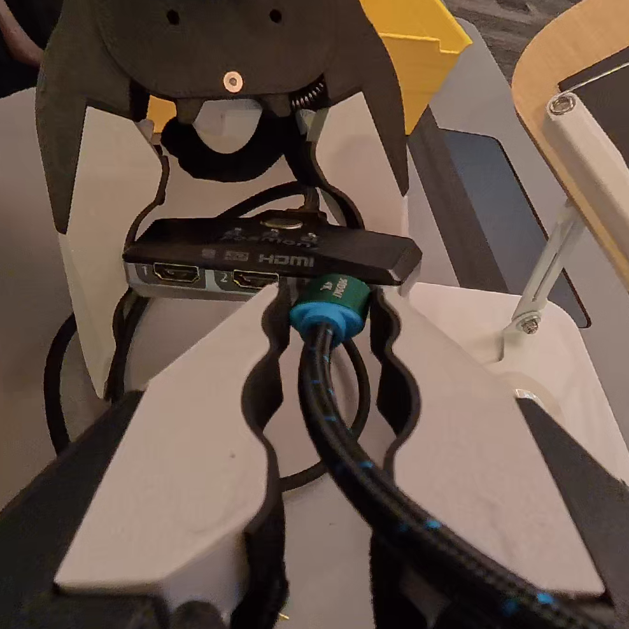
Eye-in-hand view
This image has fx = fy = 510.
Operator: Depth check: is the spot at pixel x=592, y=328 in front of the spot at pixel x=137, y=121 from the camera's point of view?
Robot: Nope
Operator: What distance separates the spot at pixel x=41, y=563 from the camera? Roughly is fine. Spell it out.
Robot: Six centimetres
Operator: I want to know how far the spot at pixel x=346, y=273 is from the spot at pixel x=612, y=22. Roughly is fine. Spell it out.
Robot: Twenty-four centimetres
